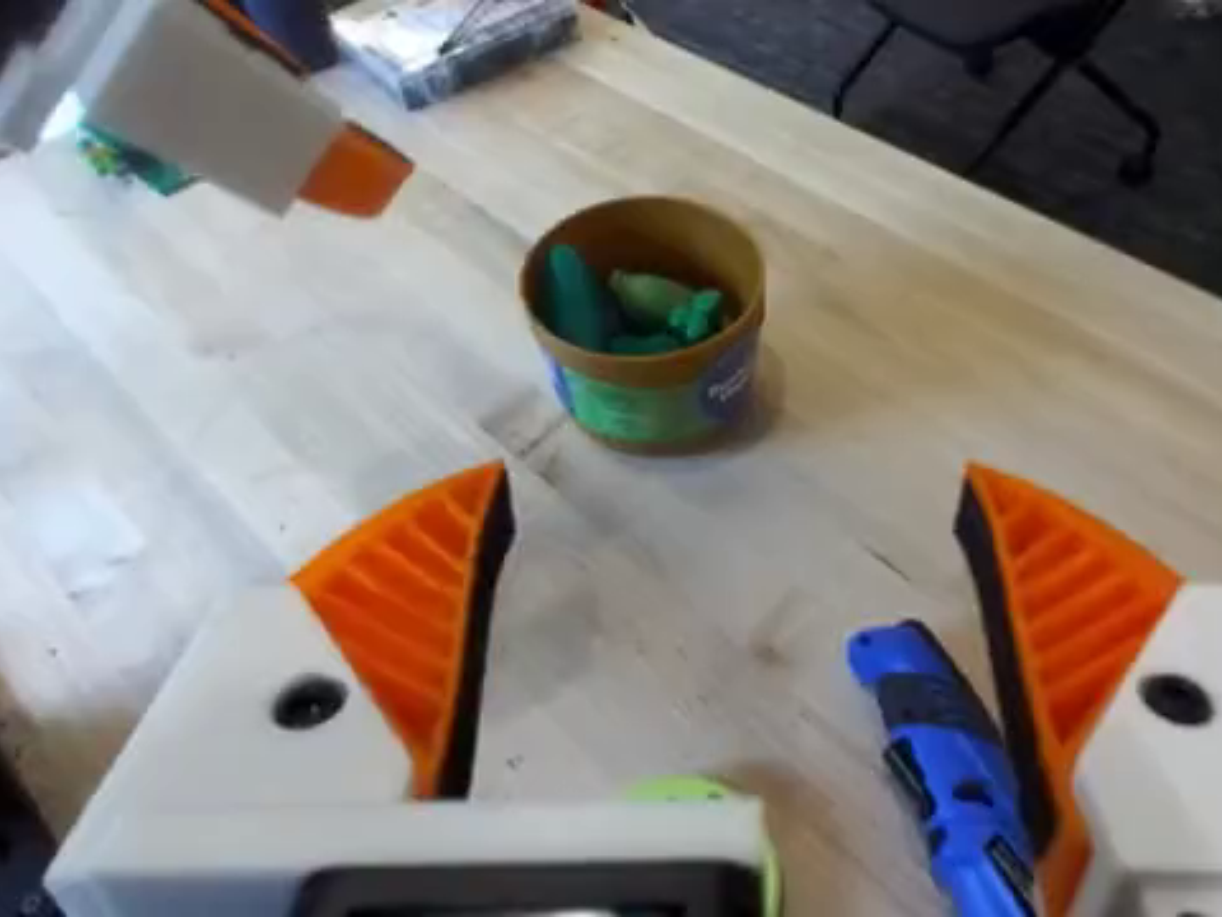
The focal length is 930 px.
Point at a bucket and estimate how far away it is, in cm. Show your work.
Location: (660, 403)
Edges: (641, 197), (641, 452)
Apparent size = 452 - 197 = 255 px
Actual size ≈ 15.3 cm
Depth = focal length × actual size / apparent size = 930 × 15.3 / 255 = 55.8 cm
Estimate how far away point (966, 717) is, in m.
0.42
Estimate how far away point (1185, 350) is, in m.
0.60
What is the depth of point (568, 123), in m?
0.79
